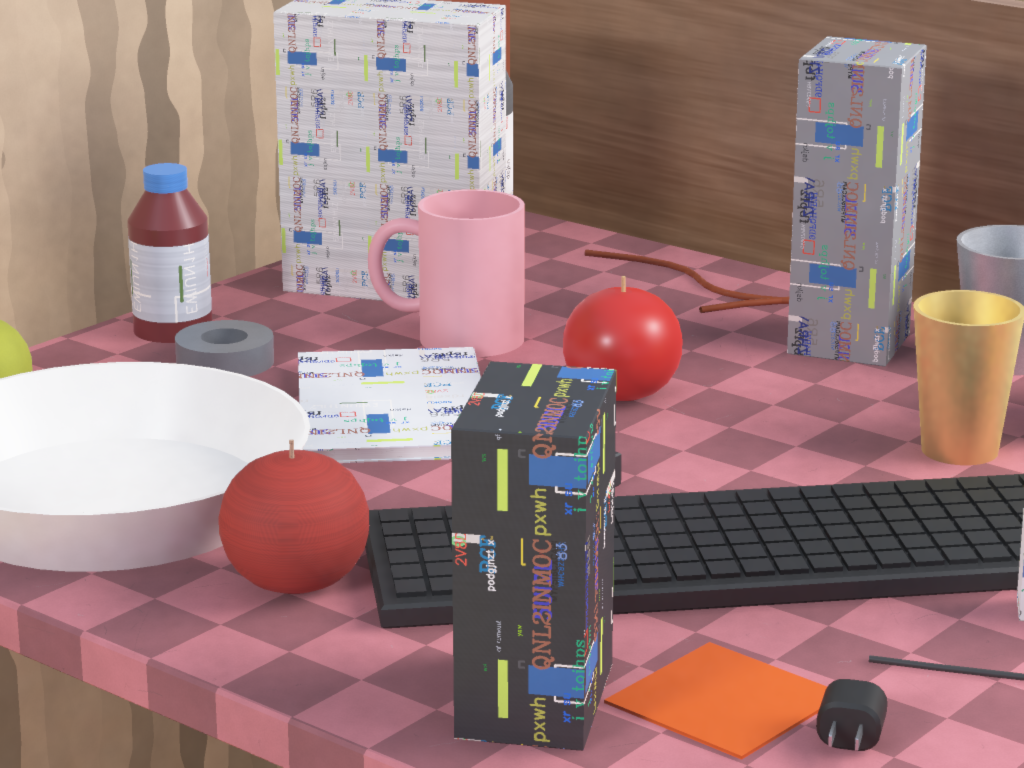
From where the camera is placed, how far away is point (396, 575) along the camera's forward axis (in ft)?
4.493

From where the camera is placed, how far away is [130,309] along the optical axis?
201.1 cm

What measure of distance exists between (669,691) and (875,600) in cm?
16.1

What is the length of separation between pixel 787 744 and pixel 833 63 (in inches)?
23.00

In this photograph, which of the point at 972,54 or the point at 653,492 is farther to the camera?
the point at 972,54

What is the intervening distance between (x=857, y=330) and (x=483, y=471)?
0.597 meters

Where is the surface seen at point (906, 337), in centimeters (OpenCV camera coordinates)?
(27.6, -3.2, 177.0)

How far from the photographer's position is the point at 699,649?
1.320 meters

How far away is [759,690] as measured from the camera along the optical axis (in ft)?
4.189

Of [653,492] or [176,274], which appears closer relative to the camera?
[653,492]

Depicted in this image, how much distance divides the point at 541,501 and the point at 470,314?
0.558 m

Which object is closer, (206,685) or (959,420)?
(206,685)

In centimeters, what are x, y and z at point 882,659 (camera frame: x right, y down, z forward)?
(19.1, 14.2, 130.6)

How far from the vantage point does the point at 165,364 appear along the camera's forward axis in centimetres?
159.6

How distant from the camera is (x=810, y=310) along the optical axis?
172.6 cm

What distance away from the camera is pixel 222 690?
128.2cm

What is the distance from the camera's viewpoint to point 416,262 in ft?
6.004
